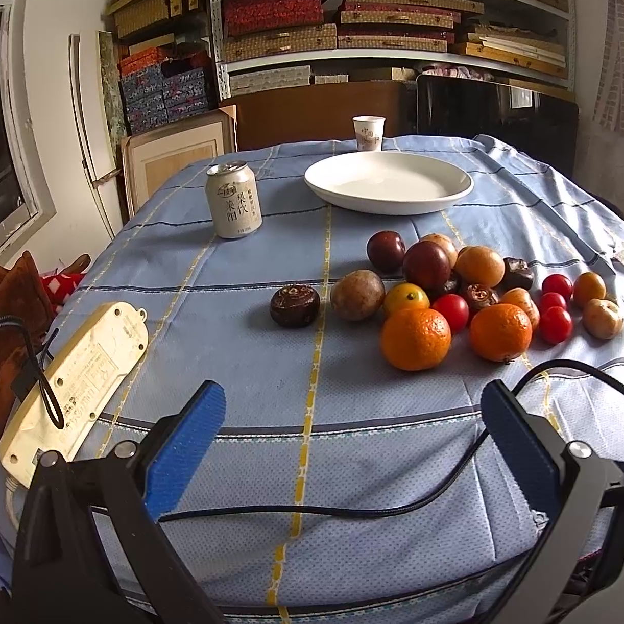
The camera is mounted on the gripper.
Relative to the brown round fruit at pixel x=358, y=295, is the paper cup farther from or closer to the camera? farther
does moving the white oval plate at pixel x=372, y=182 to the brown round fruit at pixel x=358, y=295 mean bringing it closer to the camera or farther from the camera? closer
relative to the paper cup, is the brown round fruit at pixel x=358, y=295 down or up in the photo down
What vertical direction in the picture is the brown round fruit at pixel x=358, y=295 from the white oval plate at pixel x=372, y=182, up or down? down
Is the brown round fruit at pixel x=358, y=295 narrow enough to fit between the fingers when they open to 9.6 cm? yes
